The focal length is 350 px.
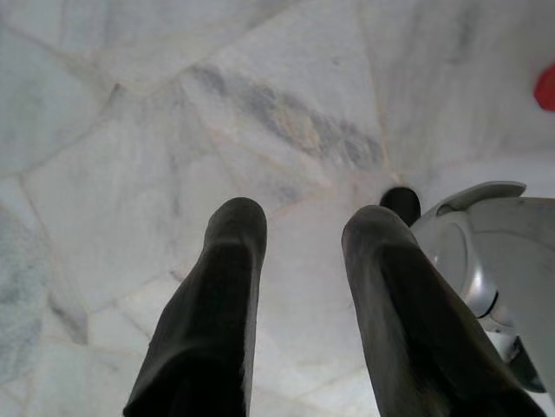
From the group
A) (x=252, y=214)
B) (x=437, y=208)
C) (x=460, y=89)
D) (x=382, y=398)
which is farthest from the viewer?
(x=460, y=89)

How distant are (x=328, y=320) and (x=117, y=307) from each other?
41.0cm

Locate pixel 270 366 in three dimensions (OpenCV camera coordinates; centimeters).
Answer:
(-2.1, 28.7, 64.0)

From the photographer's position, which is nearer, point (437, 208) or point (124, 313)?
point (437, 208)

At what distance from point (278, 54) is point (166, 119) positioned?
0.240m

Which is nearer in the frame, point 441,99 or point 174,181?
point 441,99

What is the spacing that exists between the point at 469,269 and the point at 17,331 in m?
0.840

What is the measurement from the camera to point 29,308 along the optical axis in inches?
27.74

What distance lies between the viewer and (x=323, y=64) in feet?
2.028

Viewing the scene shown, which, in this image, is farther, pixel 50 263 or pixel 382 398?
pixel 50 263

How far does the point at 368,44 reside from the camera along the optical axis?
1.993 feet

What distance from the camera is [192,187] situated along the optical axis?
0.653 meters

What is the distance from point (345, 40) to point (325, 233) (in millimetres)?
341

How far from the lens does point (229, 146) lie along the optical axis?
2.106 ft

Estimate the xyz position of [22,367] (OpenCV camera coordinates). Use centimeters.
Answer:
(-53.9, 32.7, 71.8)

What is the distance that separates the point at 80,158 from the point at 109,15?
0.286 metres

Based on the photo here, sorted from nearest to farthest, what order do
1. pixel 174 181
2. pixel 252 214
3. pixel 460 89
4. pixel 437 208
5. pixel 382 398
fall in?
pixel 382 398 → pixel 252 214 → pixel 437 208 → pixel 460 89 → pixel 174 181

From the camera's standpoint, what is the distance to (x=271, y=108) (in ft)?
2.068

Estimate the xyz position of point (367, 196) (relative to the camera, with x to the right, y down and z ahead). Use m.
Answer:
(0.147, -0.022, 0.608)

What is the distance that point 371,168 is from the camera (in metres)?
0.607

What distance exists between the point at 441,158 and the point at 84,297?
72.0 centimetres

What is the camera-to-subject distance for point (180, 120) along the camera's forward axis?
655mm

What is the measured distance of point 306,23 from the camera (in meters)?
0.622
